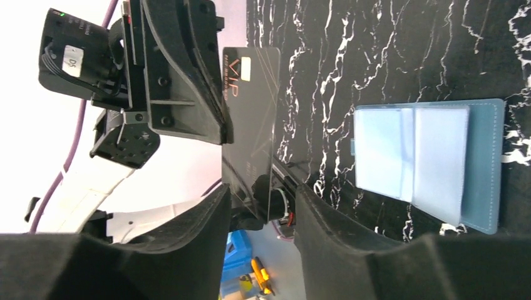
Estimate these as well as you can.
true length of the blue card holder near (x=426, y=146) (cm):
14
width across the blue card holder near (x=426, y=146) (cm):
10
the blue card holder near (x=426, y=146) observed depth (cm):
25
